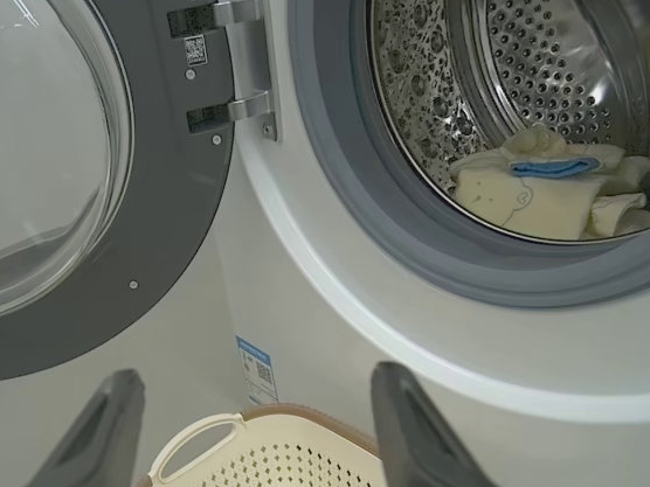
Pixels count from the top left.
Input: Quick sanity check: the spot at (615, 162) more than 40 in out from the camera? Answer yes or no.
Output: no
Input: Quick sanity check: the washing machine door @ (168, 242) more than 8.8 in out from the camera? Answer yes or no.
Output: yes
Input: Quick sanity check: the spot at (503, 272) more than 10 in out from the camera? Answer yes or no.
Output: yes
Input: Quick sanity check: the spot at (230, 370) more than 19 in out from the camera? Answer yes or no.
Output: yes
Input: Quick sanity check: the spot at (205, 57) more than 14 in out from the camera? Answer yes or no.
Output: yes
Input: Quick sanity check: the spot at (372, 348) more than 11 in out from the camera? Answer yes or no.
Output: yes
